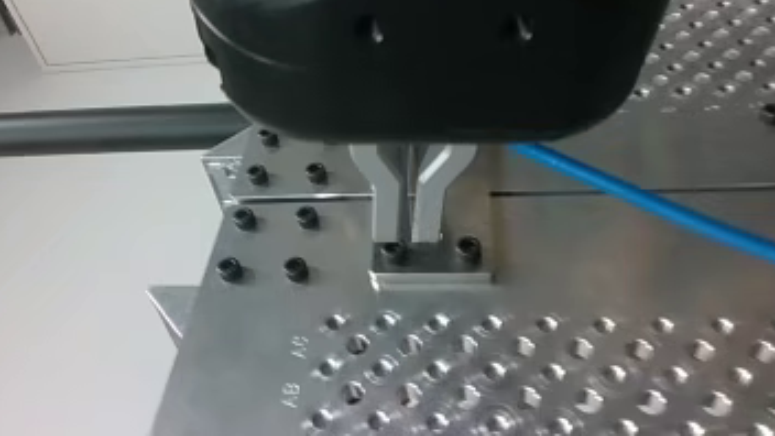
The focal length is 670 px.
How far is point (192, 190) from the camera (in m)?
1.400
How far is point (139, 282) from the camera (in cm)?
123.6
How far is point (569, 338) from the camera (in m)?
0.245
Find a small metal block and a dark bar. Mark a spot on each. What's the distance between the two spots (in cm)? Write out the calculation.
Small metal block: at (430, 274), depth ≈ 26.8 cm
Dark bar: at (49, 131), depth ≈ 44.2 cm
Offset across the image ≈ 24.4 cm
Depth offset = 44.2 - 26.8 = 17.4 cm
Total distance = √(offset across the image² + depth offset²) = √(24.4² + 17.4²) = 30.0 cm
